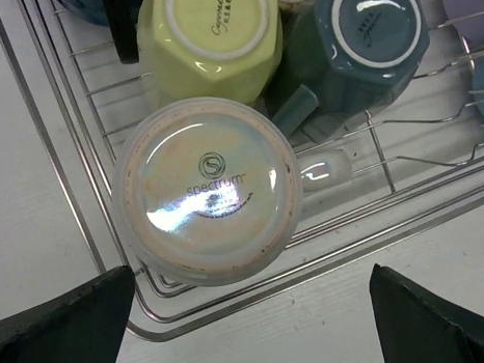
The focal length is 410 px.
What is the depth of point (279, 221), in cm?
19.2
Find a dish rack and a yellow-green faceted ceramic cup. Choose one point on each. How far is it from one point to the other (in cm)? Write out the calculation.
Dish rack: pixel (431, 164), depth: about 36.2 cm
Yellow-green faceted ceramic cup: pixel (209, 30), depth: about 19.0 cm
Offset in the image plane: about 17.8 cm
Depth offset = 36.2 - 19.0 = 17.2 cm
Straight-line distance = sqrt(offset in the image plane^2 + depth offset^2) = sqrt(17.8^2 + 17.2^2) = 24.8 cm
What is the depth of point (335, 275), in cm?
34.6
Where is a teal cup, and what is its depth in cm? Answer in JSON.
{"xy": [357, 34], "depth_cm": 20.1}
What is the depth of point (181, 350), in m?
0.322
